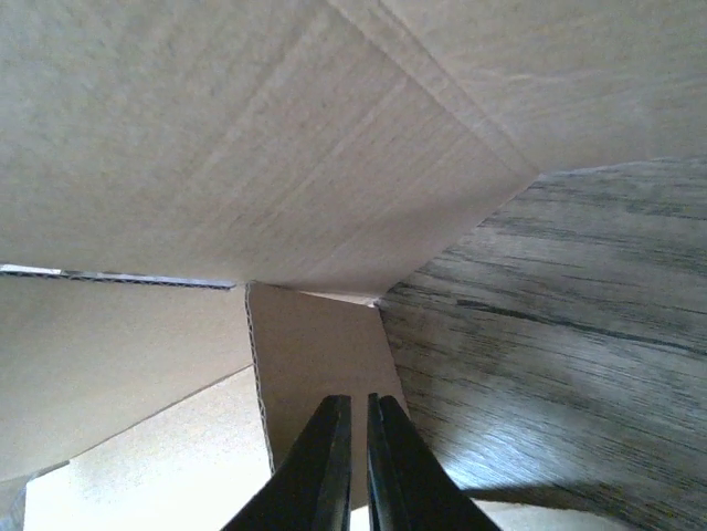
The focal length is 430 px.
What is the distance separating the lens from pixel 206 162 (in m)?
0.061

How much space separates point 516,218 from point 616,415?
5.7cm

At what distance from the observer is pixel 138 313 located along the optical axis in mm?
93

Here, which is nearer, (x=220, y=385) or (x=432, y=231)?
(x=432, y=231)

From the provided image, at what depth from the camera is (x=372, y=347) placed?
0.133m

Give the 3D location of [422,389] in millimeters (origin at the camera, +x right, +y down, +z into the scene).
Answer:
(22, 39, 133)

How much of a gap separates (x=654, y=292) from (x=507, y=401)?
1.78 inches

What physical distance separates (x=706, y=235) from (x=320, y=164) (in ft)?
0.295

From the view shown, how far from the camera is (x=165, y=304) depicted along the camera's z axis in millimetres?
94

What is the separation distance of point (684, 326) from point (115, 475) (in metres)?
0.261

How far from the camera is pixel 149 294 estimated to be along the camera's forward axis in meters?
0.087

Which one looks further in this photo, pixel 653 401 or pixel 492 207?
pixel 492 207

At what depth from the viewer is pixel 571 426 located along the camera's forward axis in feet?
0.349

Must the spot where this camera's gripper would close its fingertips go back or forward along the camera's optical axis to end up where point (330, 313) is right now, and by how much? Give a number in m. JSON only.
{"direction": "forward", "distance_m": 0.027}

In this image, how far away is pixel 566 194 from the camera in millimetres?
118

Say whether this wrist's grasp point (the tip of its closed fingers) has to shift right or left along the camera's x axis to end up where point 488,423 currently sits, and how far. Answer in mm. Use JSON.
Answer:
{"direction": "right", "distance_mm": 37}

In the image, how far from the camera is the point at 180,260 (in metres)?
0.080

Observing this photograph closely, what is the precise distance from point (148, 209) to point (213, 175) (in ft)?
0.038

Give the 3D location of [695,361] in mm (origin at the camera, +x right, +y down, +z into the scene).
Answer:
(76, 21, 94)

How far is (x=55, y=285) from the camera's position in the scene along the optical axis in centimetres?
7.2

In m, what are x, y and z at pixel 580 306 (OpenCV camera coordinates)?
(0.059, 0.011, 0.110)

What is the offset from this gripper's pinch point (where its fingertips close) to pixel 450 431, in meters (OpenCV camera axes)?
(0.027, 0.014, 0.030)

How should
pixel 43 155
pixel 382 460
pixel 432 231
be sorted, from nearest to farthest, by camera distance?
pixel 43 155 → pixel 382 460 → pixel 432 231

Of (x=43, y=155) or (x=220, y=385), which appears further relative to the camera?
(x=220, y=385)

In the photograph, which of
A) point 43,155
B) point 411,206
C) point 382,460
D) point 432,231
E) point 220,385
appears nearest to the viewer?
point 43,155

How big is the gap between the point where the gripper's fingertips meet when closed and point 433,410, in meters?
0.043

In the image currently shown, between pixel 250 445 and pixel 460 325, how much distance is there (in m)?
0.099
